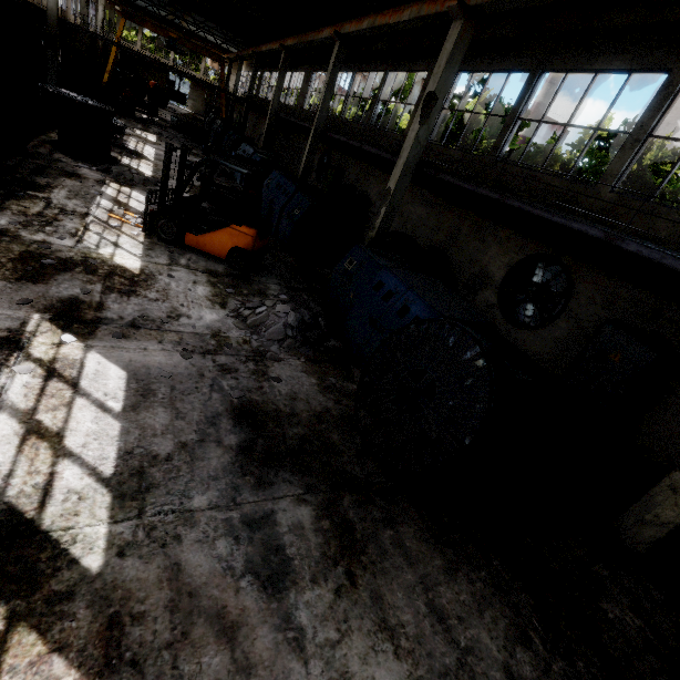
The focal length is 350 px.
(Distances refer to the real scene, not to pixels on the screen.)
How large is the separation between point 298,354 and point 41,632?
4771 mm

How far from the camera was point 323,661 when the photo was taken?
117 inches

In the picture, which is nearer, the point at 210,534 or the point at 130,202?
the point at 210,534

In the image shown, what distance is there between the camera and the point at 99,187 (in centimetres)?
1063

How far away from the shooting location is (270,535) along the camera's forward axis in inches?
145

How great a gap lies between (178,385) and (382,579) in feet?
11.5

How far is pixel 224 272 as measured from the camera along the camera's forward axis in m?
8.69

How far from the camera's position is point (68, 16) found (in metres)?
33.2

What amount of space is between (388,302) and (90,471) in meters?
5.13

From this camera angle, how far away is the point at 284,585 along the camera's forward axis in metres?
3.34

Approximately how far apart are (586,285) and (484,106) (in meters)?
20.4

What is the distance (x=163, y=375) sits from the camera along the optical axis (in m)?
5.02

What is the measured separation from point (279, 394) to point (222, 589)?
2.80 m

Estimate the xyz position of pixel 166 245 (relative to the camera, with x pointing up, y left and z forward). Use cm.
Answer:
(237, 433, 886)

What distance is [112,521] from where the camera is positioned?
10.8 feet

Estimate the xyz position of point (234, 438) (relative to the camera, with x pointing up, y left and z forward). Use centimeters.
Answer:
(-125, 136, 457)

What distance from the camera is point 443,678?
3167mm

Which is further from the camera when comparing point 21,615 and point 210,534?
point 210,534

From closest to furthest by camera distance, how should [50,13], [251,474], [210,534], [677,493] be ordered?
[210,534]
[251,474]
[677,493]
[50,13]

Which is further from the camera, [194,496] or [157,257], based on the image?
[157,257]

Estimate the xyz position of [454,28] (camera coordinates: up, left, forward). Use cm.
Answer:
(854, -313, 955)

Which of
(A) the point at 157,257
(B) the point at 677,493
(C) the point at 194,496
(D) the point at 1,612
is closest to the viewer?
(D) the point at 1,612

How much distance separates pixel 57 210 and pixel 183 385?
259 inches
